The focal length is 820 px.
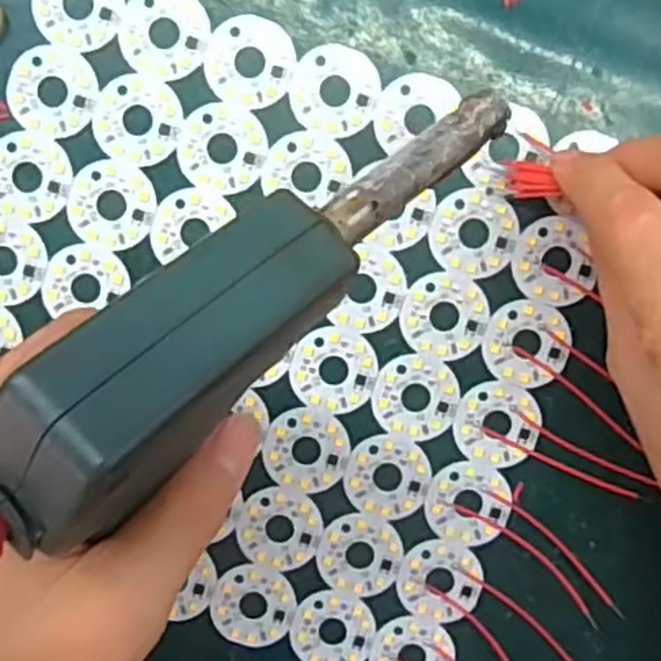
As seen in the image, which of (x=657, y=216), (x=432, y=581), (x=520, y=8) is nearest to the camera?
(x=657, y=216)

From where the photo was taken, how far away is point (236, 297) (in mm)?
168

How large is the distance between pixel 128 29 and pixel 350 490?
7.11 inches

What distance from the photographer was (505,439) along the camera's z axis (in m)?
0.30

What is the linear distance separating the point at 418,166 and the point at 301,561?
159 mm

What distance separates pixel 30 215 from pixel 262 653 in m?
0.18

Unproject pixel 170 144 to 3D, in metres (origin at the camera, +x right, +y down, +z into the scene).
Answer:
(-0.056, -0.065, 0.280)

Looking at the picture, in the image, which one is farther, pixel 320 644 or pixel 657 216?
pixel 320 644

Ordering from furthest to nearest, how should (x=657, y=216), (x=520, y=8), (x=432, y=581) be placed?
(x=432, y=581) → (x=520, y=8) → (x=657, y=216)

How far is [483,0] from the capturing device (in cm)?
27.7

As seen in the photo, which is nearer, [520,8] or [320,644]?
[520,8]

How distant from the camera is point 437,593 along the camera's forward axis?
30.8 centimetres

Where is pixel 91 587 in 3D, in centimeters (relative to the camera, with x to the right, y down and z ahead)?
(-5.6, 6.0, 19.2)

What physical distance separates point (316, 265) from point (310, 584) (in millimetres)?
167

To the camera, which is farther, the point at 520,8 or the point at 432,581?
the point at 432,581

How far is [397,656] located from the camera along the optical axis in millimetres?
310

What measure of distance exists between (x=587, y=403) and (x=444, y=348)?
0.05 metres

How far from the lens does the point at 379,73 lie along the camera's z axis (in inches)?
10.98

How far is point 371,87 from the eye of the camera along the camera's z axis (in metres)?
0.28

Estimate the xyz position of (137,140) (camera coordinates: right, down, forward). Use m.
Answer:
(-0.068, -0.066, 0.279)

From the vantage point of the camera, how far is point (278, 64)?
10.90 inches

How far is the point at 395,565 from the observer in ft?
1.00

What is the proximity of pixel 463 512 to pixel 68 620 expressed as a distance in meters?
0.16
